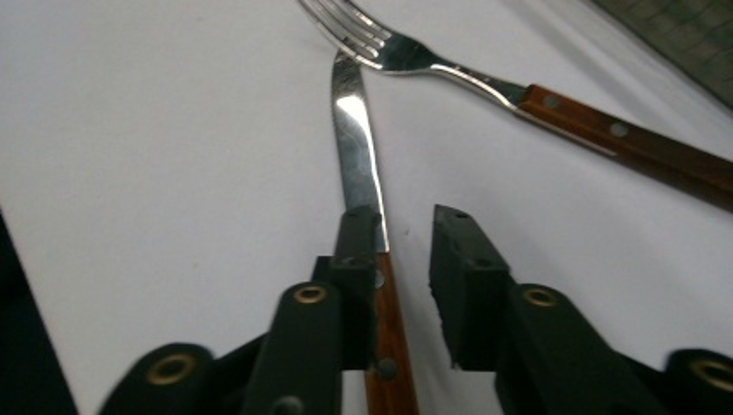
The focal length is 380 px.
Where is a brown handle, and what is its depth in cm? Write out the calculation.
Pixel: (647, 151)
Edges: (623, 162), (639, 126)
Span in pixels = √((639 − 623)² + (162 − 126)²) = 39 px
Real span ≈ 1.5 cm
Depth = focal length × real span ÷ span in pixels = 380 × 1.5 ÷ 39 = 14.6 cm
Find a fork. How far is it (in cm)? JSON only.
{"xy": [685, 168], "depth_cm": 13.5}
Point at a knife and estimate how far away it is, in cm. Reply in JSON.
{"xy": [388, 381], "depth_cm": 9.4}
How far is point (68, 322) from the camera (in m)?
0.131
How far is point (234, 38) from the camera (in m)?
0.176
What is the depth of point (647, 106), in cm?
15.5
